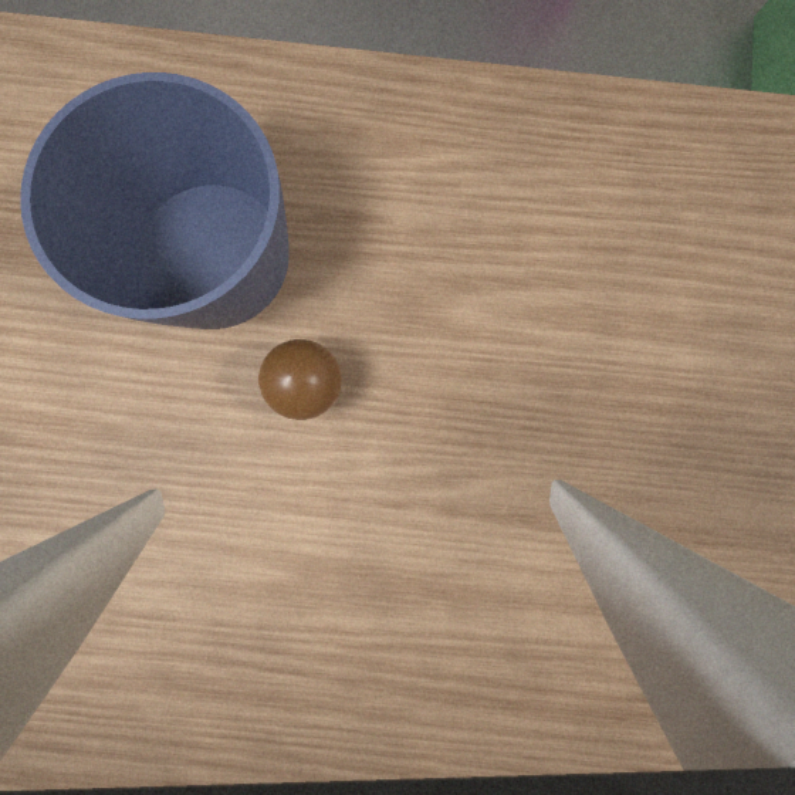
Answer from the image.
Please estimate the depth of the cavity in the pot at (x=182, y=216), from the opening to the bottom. 6.5cm
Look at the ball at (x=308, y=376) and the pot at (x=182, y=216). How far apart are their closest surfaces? 2.4cm
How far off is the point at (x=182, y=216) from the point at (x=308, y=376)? 13.4cm
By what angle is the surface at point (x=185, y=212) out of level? 0°
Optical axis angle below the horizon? 86°
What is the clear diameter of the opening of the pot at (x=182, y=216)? 10.3cm
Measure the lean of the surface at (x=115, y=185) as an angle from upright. 10°
